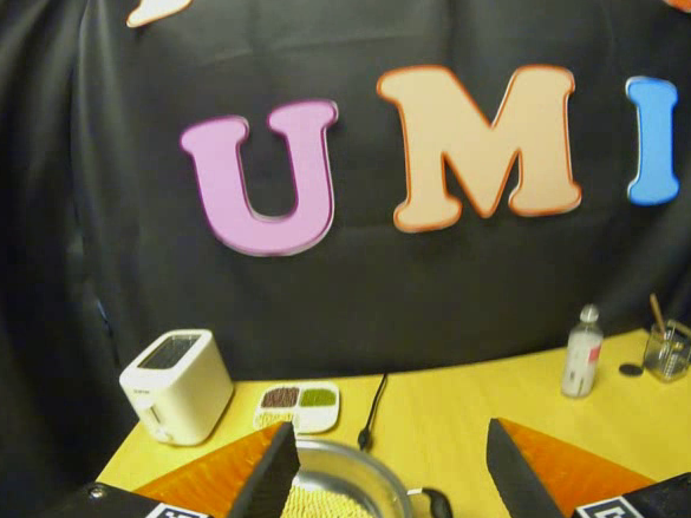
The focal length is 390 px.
**In terms of depth, which comes first from the camera: point column 439, row 0 or point column 161, row 106?**
point column 439, row 0

**how much further is point column 163, row 264 than point column 520, row 398 from the cam**
13.1 centimeters

**Need depth of point column 326, row 191 from the camera.**
63.4 centimeters

**depth from camera for point column 266, row 52**
57.7 centimeters

**Camera distance of point column 96, row 90?**
62.9 centimeters

**In the actual world, point column 326, row 191 is how far from point column 161, row 106?**
39.4 centimeters

